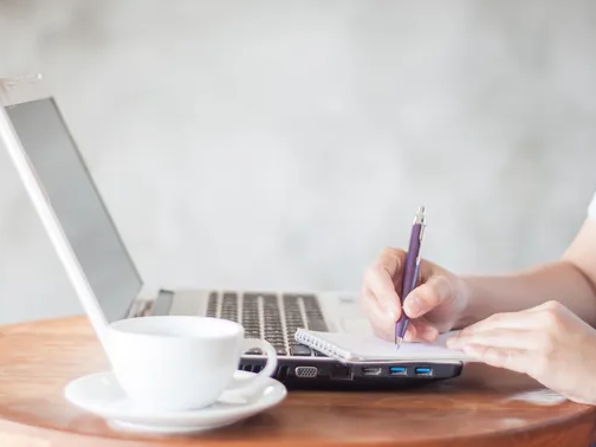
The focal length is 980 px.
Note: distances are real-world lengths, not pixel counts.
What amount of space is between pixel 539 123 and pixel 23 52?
1097mm

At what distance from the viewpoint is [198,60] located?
2.05m

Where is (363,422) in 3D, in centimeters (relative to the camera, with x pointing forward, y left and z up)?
(84, -6, -17)

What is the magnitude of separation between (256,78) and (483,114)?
1.61 ft

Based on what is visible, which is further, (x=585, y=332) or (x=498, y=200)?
(x=498, y=200)

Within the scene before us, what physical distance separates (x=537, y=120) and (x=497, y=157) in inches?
4.7

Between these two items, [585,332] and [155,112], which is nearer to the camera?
[585,332]

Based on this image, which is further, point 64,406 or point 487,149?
point 487,149

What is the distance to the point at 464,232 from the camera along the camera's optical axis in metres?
2.13

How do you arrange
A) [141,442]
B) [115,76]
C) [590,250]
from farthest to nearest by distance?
[115,76] > [590,250] > [141,442]

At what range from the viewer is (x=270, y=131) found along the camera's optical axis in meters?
2.08

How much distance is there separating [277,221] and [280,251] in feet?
0.21

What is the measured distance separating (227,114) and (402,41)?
1.32 ft

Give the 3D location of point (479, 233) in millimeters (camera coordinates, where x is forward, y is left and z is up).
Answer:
(2138, -394, -22)

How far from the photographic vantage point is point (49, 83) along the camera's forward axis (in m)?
2.00

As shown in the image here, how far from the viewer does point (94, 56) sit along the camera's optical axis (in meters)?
2.03

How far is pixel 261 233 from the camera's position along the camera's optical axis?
2110mm

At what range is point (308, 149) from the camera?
2094 millimetres

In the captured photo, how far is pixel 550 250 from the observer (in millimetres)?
2148

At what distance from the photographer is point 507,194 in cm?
213

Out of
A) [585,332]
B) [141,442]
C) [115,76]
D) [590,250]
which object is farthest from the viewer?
[115,76]

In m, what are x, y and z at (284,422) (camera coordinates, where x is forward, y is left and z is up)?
(0.83, 0.01, -0.17)

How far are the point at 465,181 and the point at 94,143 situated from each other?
79 centimetres
